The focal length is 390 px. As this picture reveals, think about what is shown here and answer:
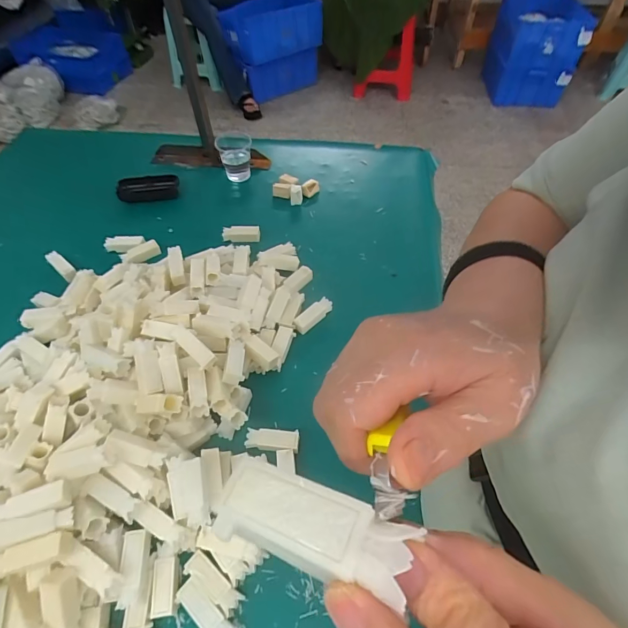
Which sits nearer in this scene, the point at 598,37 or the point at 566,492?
the point at 566,492

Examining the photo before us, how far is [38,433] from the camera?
0.421 metres

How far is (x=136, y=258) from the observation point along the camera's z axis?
626 mm

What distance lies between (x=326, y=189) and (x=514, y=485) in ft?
2.136

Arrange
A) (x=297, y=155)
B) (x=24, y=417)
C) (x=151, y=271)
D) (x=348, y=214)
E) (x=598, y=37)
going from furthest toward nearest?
(x=598, y=37), (x=297, y=155), (x=348, y=214), (x=151, y=271), (x=24, y=417)

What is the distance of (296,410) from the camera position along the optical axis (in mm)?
487

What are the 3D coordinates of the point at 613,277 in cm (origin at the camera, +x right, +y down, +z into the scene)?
(13.5, -1.6, 17.5)

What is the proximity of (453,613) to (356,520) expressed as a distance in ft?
0.100

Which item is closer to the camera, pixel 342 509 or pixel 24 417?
pixel 342 509

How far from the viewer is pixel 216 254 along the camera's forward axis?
0.604 metres

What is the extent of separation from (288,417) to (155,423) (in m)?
0.153

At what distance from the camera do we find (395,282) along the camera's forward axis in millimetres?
613

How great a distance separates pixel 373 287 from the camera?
601 mm

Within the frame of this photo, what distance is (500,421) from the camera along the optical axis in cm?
14.4

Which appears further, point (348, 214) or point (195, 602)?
point (348, 214)

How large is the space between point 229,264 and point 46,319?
26.2 centimetres

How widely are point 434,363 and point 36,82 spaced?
2.696 m

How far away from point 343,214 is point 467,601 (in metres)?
0.675

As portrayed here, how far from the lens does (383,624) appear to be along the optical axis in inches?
3.72

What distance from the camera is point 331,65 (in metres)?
2.320

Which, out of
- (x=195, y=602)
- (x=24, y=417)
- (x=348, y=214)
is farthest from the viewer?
(x=348, y=214)

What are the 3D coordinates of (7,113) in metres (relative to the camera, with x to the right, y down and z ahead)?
(-1.468, -0.961, 1.871)

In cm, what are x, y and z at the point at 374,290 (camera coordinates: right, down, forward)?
(9.3, -3.6, 59.6)
